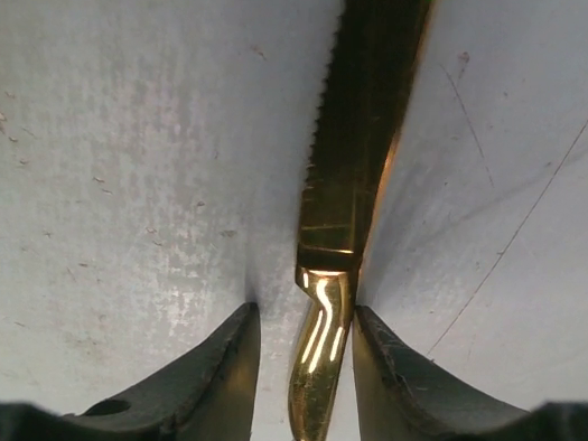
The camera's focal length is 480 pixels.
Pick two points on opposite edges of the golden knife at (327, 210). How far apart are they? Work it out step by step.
True size ≈ 1.9 cm
Endpoints: (300, 204), (373, 222)
Size in the image = √((373 - 300)² + (222 - 204)²) = 75 px
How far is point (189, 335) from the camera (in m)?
0.159
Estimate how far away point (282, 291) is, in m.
0.145
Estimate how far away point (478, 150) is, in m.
0.112
